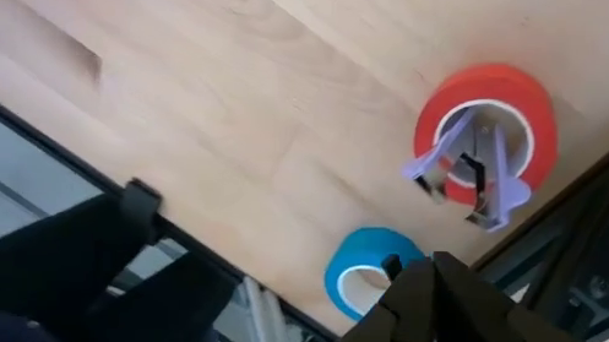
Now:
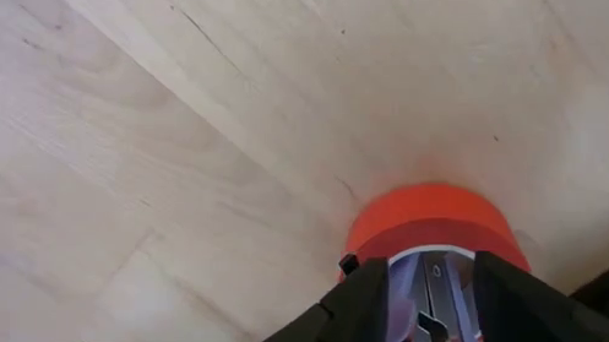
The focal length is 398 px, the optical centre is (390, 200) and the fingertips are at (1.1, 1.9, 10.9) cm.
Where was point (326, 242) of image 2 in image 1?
[408, 122]
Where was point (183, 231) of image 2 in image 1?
[319, 123]
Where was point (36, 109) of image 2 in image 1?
[233, 52]
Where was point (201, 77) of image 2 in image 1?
[320, 12]
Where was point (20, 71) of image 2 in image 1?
[224, 29]
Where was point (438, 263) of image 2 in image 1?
[486, 125]
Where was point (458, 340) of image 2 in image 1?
[495, 182]
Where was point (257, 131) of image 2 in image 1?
[358, 44]
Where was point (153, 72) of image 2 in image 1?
[293, 14]
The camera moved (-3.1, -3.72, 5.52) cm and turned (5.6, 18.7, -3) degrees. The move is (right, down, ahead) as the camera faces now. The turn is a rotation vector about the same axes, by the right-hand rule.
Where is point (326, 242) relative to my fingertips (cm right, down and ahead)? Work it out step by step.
Same point in image 1: (408, 122)
Lens distortion: small
Corrected for the turn = (408, 122) rotated by (-5.6, -18.7, 3) degrees = (279, 157)
Disparity in y = 157 - 242 = -85 px
Pixels from centre = 157 - 200 = -43 px
Depth = (focal length * move down - pixels from centre * move ahead) / disparity = (398 * (-3.72) - (-43) * 5.52) / (-85) = (-1480.56 - (-237.36)) / (-85) = -1243.2 / (-85) = 14.6 cm
Right of the camera = (x - centre x) * depth / focal length = (326 - 390) * 14.6 / 398 = -2.3 cm
Down from the camera = (y - centre y) * depth / focal length = (242 - 200) * 14.6 / 398 = 1.5 cm
From the fingertips = (right, down, depth) - fingertips = (-2.3, 1.5, 14.6) - (1.1, 1.9, 10.9) = (-3.4, -0.4, 3.7) cm
If I closed now, would that point be between the fingertips? no
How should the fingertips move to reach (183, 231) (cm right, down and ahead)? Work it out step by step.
Same point in image 1: (319, 123)
Lens distortion: small
Corrected for the turn = (319, 123) rotated by (-5.6, -18.7, 3) degrees = (177, 149)
Disparity in y = 149 - 231 = -82 px
Pixels from centre = 149 - 200 = -51 px
Depth = (focal length * move down - pixels from centre * move ahead) / disparity = (398 * (-3.72) - (-51) * 5.52) / (-82) = (-1480.56 - (-281.52)) / (-82) = -1199.04 / (-82) = 14.6 cm
Right of the camera = (x - centre x) * depth / focal length = (183 - 390) * 14.6 / 398 = -7.6 cm
Down from the camera = (y - centre y) * depth / focal length = (231 - 200) * 14.6 / 398 = 1.1 cm
From the fingertips = (right, down, depth) - fingertips = (-7.6, 1.1, 14.6) - (1.1, 1.9, 10.9) = (-8.7, -0.8, 3.7) cm
If I closed now, would that point be between the fingertips? no
